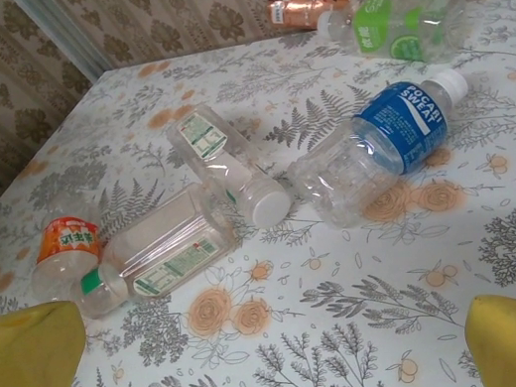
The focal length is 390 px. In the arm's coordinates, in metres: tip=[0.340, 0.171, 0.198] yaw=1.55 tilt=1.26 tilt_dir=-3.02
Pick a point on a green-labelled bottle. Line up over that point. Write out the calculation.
Green-labelled bottle: pixel (401, 26)
Going straight down, the gripper lands: below the picture
Offset right in the picture ≈ 0.086 m
Offset up in the picture ≈ 0.319 m
Picture right, in the arm's axes = (cos(yaw), sin(yaw)) = (cos(1.55), sin(1.55)) = (0.021, 1.000)
Picture up, in the arm's axes = (-sin(yaw), cos(yaw)) = (-1.000, 0.021)
Move = offset right × picture right + offset up × picture up = 0.086 × (0.021, 1.000) + 0.319 × (-1.000, 0.021) = (-0.317, 0.093) m
Target = tip + move = (0.340, 0.171) + (-0.317, 0.093) = (0.023, 0.264) m
Length of the move = √((-0.317)² + 0.093²) = 0.330 m
Lined up to begin with (within 0.02 m)? 0.330 ≥ 0.02, so no
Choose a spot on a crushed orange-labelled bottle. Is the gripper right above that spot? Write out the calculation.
Crushed orange-labelled bottle: pixel (66, 245)
Going straight down, the gripper lands: below the picture
Offset right in the picture ≈ -0.282 m
Offset up in the picture ≈ 0.181 m
Picture right, in the arm's axes = (cos(yaw), sin(yaw)) = (cos(1.55), sin(1.55)) = (0.021, 1.000)
Picture up, in the arm's axes = (-sin(yaw), cos(yaw)) = (-1.000, 0.021)
Move = offset right × picture right + offset up × picture up = -0.282 × (0.021, 1.000) + 0.181 × (-1.000, 0.021) = (-0.187, -0.278) m
Target = tip + move = (0.340, 0.171) + (-0.187, -0.278) = (0.153, -0.107) m
Length of the move = √((-0.187)² + (-0.278)²) = 0.335 m
Lined up (within 0.02 m)? 0.335 ≥ 0.02, so no
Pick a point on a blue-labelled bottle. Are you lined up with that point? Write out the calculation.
Blue-labelled bottle: pixel (386, 135)
Going straight down, the gripper lands: below the picture
Offset right in the picture ≈ 0.039 m
Offset up in the picture ≈ 0.177 m
Picture right, in the arm's axes = (cos(yaw), sin(yaw)) = (cos(1.55), sin(1.55)) = (0.021, 1.000)
Picture up, in the arm's axes = (-sin(yaw), cos(yaw)) = (-1.000, 0.021)
Move = offset right × picture right + offset up × picture up = 0.039 × (0.021, 1.000) + 0.177 × (-1.000, 0.021) = (-0.176, 0.043) m
Target = tip + move = (0.340, 0.171) + (-0.176, 0.043) = (0.164, 0.214) m
Length of the move = √((-0.176)² + 0.043²) = 0.181 m
Lined up (within 0.02 m)? 0.181 ≥ 0.02, so no
